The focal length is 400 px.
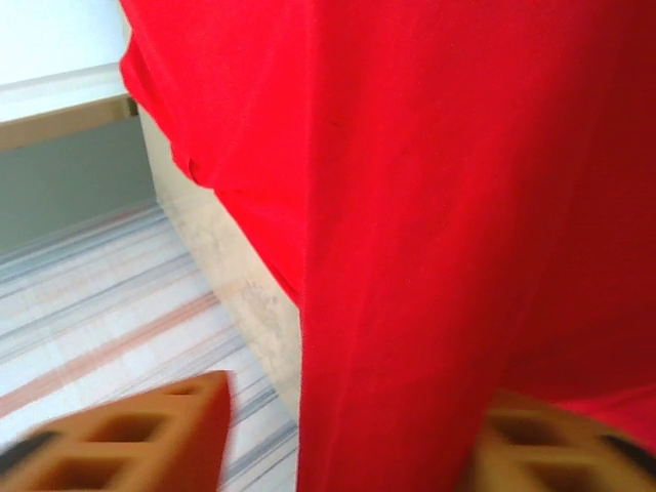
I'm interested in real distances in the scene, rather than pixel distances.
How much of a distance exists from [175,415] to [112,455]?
1.2 cm

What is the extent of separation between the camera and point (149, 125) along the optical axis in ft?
2.096

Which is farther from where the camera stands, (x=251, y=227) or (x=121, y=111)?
(x=121, y=111)

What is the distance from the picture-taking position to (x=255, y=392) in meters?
0.750

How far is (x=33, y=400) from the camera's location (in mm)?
669

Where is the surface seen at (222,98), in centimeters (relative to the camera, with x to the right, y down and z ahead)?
(-8.7, -12.3, 34.3)

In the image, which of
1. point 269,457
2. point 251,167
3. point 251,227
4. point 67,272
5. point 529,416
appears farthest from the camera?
point 67,272

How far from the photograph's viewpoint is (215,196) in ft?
1.660

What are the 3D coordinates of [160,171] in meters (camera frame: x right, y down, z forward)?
(-0.291, -0.127, 0.710)

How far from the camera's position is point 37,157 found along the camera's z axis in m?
0.704

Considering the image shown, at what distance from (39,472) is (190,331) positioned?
775 mm

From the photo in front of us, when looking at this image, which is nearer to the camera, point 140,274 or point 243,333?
point 243,333

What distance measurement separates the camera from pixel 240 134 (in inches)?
13.52

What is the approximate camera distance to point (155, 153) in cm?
67.8

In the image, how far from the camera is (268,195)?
0.360 metres

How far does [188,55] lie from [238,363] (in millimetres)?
576

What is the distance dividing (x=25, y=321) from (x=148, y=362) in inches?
9.20

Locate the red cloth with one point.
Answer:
[441,205]
